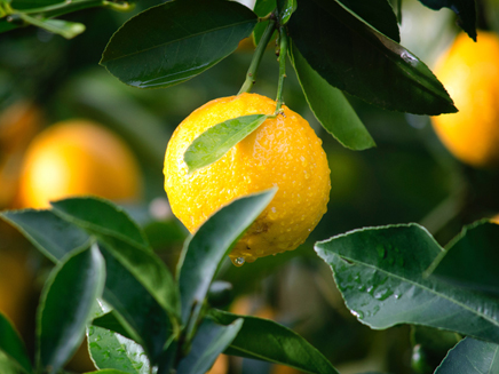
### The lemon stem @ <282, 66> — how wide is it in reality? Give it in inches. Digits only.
0.1

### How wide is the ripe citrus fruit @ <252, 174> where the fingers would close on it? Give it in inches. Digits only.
2.6

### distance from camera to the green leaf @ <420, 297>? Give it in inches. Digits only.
13.0

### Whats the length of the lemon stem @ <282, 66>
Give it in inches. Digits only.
1.3

